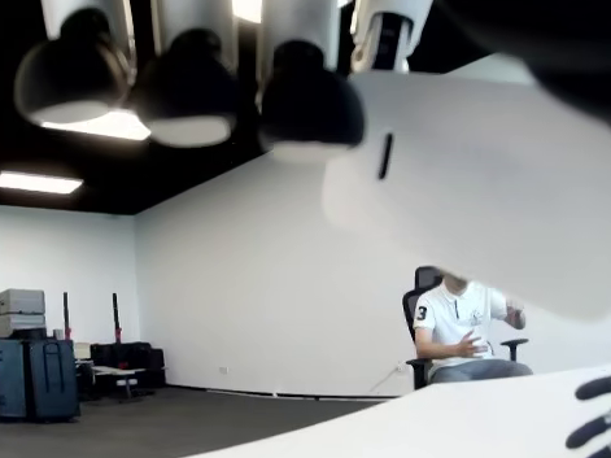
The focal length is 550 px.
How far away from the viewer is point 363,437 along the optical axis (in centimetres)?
58.7

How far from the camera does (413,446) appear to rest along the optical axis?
52.0 cm

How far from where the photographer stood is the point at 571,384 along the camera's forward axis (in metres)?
0.680

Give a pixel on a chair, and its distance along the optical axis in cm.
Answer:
(414,310), 274.4 cm

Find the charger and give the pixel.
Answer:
[480,186]

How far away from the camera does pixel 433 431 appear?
22.77 inches

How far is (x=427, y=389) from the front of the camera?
2.904 feet

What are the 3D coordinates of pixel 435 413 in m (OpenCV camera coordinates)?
(0.176, 0.246, 0.677)

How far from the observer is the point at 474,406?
0.685 meters

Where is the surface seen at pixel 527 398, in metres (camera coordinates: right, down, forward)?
(0.306, 0.234, 0.663)

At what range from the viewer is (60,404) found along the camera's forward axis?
4016mm

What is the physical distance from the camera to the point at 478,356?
2.464m
